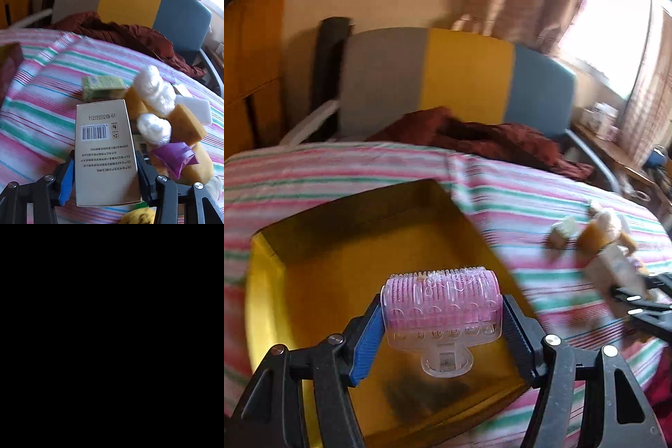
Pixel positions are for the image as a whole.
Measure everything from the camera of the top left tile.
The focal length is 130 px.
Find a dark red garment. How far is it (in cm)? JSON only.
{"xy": [127, 33], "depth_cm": 39.7}
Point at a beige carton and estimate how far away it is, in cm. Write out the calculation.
Position in the image: (104, 140)
Opposite edges: (74, 157), (134, 151)
Size in the image = √((134 - 74)² + (157 - 151)²) = 60 px
Physical size ≈ 5.1 cm
Distance from the camera = focal length × physical size / size in the image = 130 × 5.1 / 60 = 11.1 cm
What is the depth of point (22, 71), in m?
0.234
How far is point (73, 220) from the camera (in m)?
0.122
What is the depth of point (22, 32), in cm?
35.7
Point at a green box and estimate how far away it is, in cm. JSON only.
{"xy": [104, 85], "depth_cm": 20.4}
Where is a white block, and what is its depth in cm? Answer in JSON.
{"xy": [196, 108], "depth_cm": 21.8}
